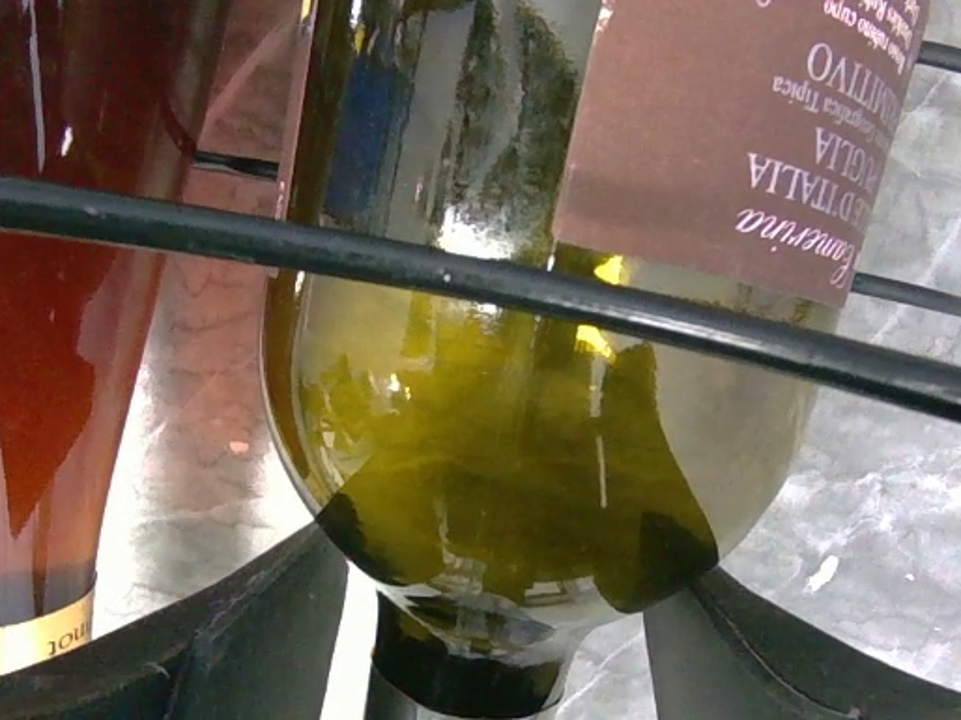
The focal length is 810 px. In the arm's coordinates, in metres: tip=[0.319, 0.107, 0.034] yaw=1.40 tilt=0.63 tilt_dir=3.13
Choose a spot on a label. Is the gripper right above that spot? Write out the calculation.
Label: pixel (745, 88)
Going straight down, the gripper lands at: (488, 537)
Gap right in the picture ≈ 0.034 m
Gap up in the picture ≈ 0.068 m
Picture right, in the arm's axes = (cos(yaw), sin(yaw)) = (cos(1.40), sin(1.40)) = (0.170, 0.985)
Picture up, in the arm's axes = (-sin(yaw), cos(yaw)) = (-0.985, 0.170)
Move = gap right · picture right + gap up · picture up = 0.034 · (0.170, 0.985) + 0.068 · (-0.985, 0.170) = (-0.061, 0.045) m
Target = tip + move = (0.319, 0.107) + (-0.061, 0.045) = (0.258, 0.152) m
Length of the move = √((-0.061)² + 0.045²) = 0.076 m
Lined up (within 0.02 m)? 0.076 ≥ 0.02, so no
